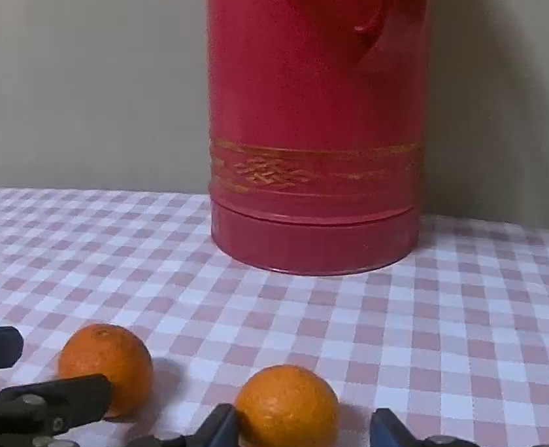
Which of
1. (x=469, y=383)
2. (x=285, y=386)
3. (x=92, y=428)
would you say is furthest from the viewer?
(x=469, y=383)

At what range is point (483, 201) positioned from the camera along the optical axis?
40.3 centimetres

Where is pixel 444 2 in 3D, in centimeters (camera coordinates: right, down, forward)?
(13.2, -18.3, 35.0)

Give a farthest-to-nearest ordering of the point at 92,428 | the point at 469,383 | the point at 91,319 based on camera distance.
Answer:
the point at 91,319 > the point at 469,383 > the point at 92,428

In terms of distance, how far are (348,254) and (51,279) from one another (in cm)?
19.8

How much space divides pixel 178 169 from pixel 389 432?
407mm

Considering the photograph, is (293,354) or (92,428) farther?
(293,354)

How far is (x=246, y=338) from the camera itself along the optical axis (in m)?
0.244

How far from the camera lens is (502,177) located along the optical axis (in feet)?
1.285

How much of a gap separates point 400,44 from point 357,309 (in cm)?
14.6

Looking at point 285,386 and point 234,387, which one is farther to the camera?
point 234,387

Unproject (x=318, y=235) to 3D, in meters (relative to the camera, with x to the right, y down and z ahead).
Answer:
(0.026, 0.007, 0.293)

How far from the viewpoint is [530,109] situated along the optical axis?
36.4 centimetres

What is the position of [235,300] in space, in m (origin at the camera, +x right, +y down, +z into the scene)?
(-0.023, 0.044, 0.279)

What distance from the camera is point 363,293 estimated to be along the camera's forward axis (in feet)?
0.924

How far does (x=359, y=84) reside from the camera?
26.0cm

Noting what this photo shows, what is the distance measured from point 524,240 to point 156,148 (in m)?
0.351

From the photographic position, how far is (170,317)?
26.3cm

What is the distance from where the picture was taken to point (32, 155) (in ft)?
1.725

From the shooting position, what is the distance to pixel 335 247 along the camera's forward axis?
0.295 metres

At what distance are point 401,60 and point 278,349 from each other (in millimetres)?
171

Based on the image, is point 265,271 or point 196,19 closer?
point 265,271

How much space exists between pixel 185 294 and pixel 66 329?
7.3cm
